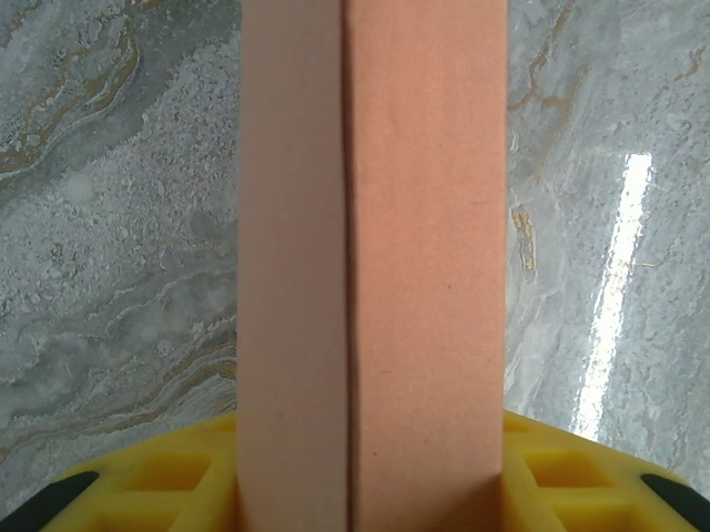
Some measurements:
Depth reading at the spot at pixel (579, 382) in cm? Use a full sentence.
The camera depth at the spot at pixel (579, 382) is 16.0 centimetres.
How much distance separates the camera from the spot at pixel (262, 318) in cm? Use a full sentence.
The distance between the lens and the spot at pixel (262, 318) is 6.3 centimetres.
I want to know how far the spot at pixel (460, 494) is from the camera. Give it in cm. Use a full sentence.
The camera depth at the spot at pixel (460, 494) is 6.0 centimetres.
